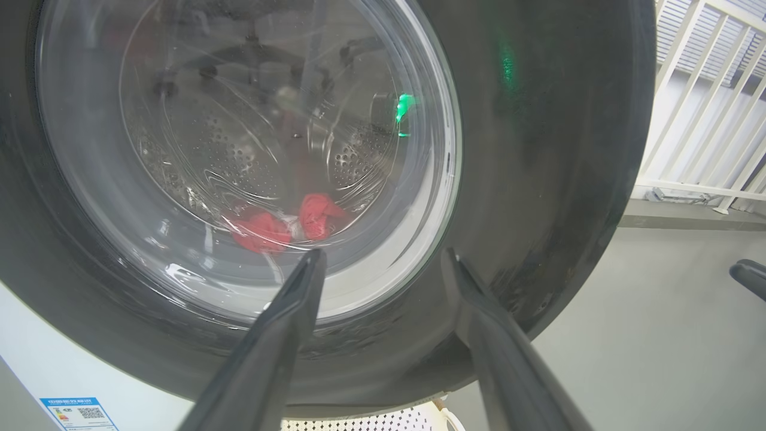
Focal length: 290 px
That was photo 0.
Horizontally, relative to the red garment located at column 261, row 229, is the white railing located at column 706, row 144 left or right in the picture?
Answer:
Right.
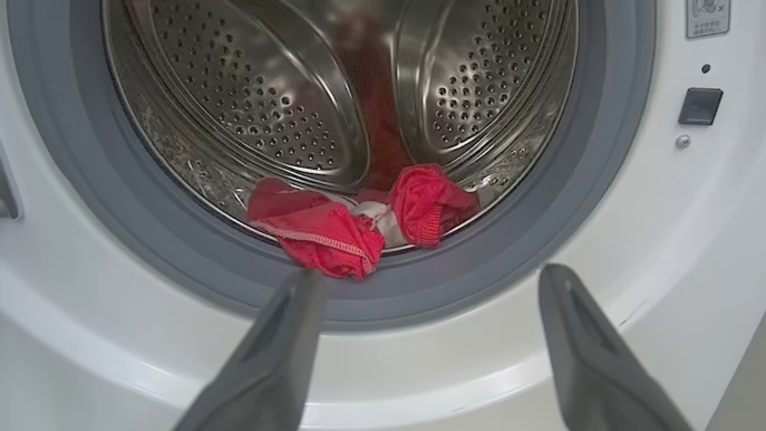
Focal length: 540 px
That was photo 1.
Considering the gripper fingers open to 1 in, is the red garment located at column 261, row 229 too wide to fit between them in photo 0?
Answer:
Yes.
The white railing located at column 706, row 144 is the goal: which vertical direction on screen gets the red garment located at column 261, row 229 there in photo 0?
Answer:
Up.
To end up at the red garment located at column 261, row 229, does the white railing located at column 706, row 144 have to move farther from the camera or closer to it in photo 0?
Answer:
Closer.
